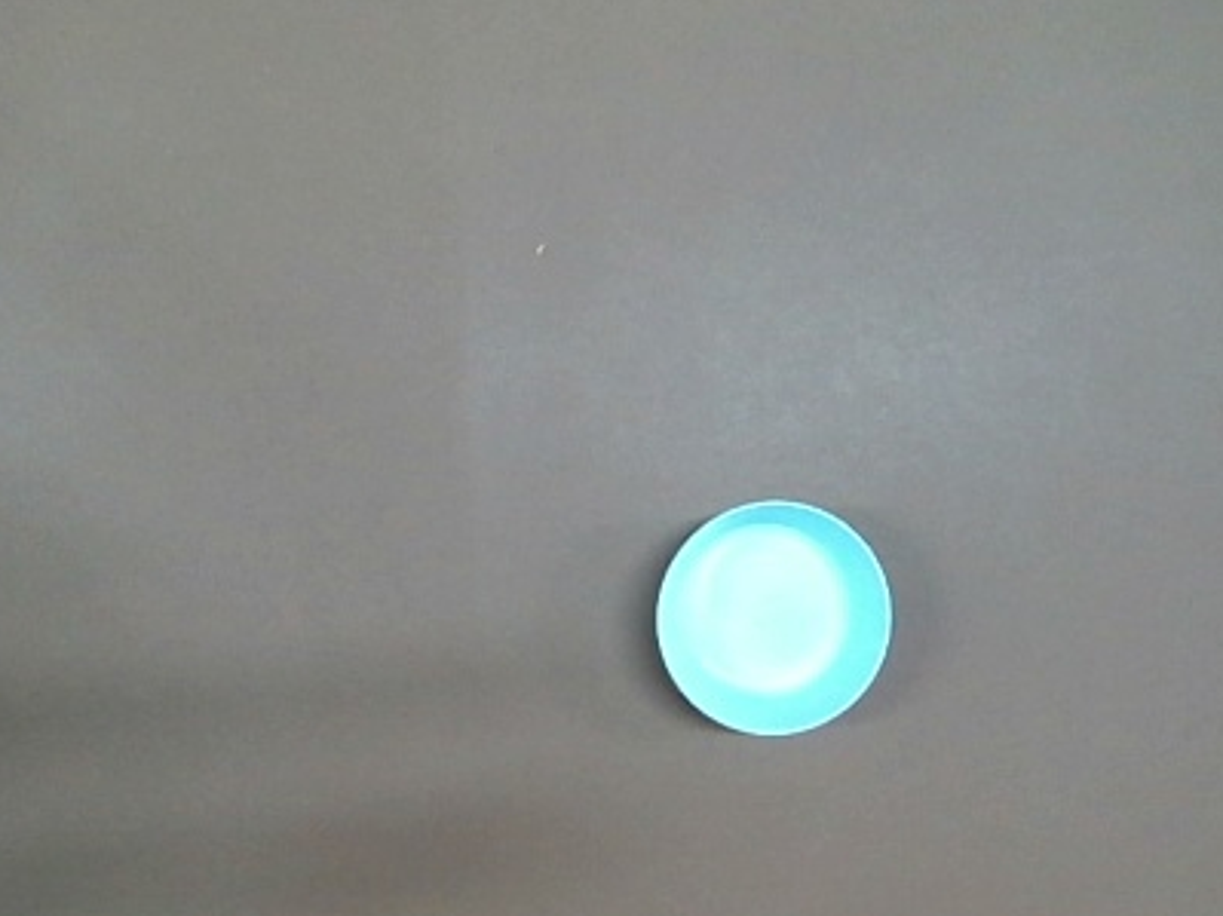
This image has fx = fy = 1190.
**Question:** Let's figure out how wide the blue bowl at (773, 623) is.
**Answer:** About 12.5 centimeters.

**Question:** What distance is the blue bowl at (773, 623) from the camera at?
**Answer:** About 64.5 centimeters.

